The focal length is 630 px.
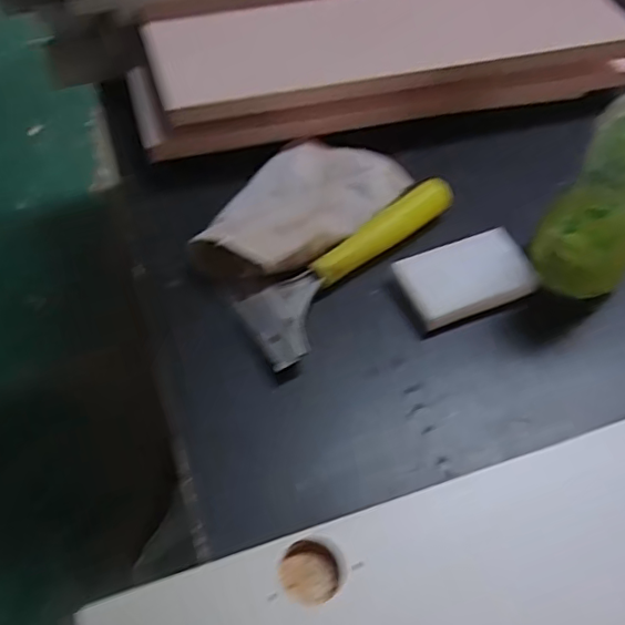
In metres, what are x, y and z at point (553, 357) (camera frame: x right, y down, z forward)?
(0.186, 0.035, 0.488)

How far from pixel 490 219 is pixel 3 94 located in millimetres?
1930

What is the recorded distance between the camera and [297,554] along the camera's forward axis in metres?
0.357

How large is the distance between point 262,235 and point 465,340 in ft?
0.569

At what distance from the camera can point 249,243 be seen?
18.42 inches

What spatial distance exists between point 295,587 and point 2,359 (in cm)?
125.1

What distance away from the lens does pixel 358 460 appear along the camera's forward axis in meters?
0.425

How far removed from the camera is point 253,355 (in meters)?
0.450

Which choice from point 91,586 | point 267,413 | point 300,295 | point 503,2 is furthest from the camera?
point 91,586

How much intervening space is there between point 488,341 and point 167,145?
31.6 cm

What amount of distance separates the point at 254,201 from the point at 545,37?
518 mm

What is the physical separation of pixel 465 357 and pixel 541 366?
0.060m

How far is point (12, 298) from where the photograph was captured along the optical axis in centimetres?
146.1

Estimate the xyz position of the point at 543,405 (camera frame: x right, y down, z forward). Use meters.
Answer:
(0.167, 0.067, 0.458)

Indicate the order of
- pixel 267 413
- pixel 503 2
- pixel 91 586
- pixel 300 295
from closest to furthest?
pixel 267 413
pixel 300 295
pixel 503 2
pixel 91 586

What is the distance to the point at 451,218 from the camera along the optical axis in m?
0.558

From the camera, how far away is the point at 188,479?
0.403m

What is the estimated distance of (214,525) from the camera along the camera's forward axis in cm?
38.9

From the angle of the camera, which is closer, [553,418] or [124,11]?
[553,418]

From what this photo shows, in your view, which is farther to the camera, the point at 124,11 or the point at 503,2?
the point at 503,2

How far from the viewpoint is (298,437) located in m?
0.429

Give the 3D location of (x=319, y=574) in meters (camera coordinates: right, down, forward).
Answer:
(0.004, 0.145, 0.350)

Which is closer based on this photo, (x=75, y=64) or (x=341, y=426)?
(x=341, y=426)
